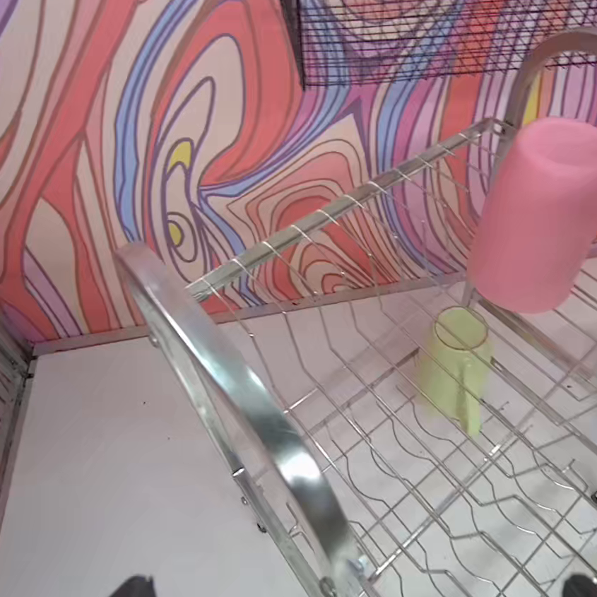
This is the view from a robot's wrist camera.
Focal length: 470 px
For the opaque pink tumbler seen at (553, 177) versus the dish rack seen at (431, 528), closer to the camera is the opaque pink tumbler.
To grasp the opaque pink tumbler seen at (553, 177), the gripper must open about 7.0 cm.
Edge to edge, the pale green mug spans 7.3 cm.
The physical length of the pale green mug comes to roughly 11.0 cm.
